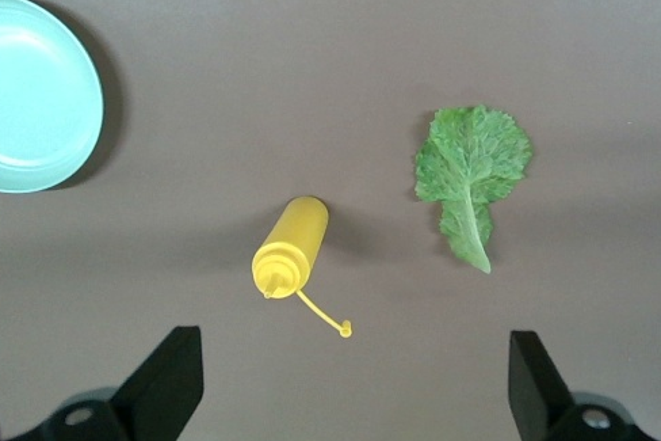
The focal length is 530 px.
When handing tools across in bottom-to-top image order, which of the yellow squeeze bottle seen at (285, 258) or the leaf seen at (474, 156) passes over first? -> the yellow squeeze bottle
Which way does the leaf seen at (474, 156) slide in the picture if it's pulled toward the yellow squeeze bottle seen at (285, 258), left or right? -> left
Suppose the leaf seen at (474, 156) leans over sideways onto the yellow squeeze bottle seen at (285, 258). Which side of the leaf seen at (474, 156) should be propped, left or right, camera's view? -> left
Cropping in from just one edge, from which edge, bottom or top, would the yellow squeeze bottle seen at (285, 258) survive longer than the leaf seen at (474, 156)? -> top
